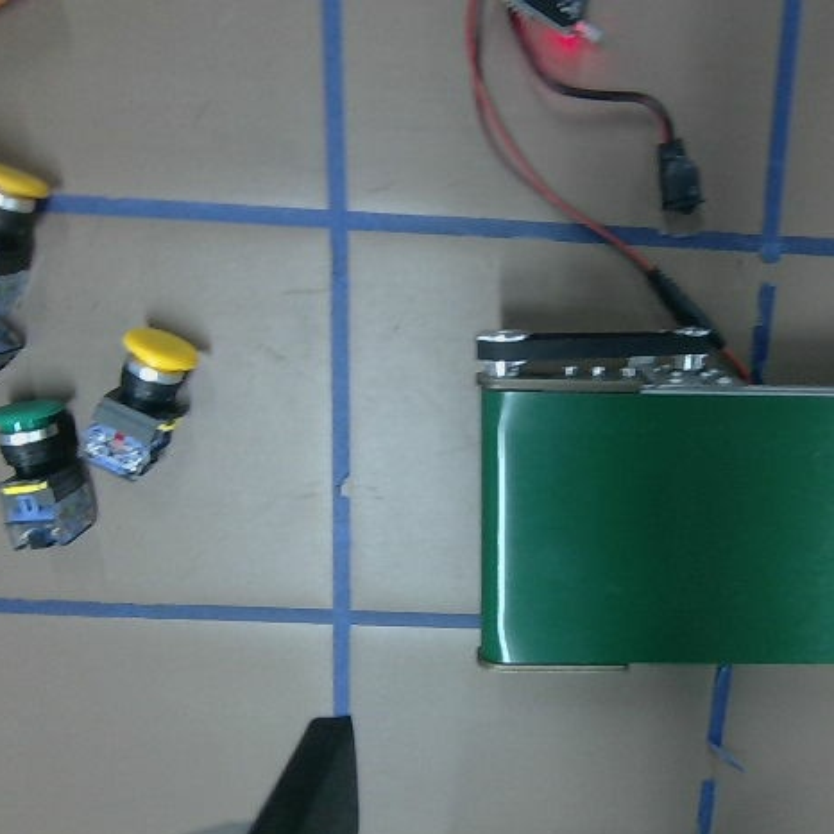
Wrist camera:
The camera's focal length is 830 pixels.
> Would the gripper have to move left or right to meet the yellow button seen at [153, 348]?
left
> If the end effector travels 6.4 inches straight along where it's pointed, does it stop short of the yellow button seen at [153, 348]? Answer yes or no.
yes
